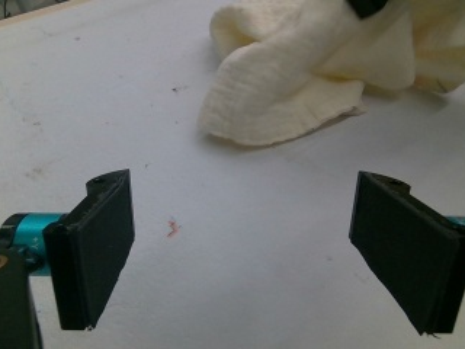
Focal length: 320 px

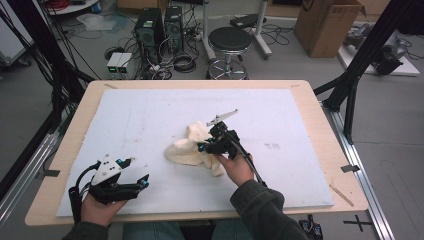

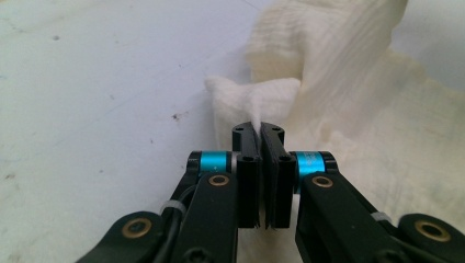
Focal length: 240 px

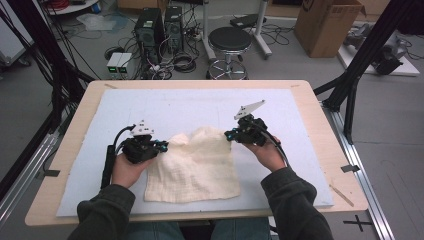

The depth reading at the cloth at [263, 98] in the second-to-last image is 15 centimetres.
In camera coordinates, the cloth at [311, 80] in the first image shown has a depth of 24 centimetres.
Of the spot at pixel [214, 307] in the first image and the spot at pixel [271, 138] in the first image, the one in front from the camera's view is the spot at pixel [214, 307] in the first image.
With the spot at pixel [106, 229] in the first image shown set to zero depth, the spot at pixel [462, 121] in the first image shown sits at 16 centimetres.
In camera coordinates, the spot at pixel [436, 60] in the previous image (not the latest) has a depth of 25 centimetres.
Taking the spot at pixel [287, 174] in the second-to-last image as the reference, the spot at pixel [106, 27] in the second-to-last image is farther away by 16 centimetres.
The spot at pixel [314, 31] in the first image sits 21 centimetres from the camera.
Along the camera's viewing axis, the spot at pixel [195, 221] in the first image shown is 18 centimetres out.
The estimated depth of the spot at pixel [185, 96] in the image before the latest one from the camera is 20 centimetres.
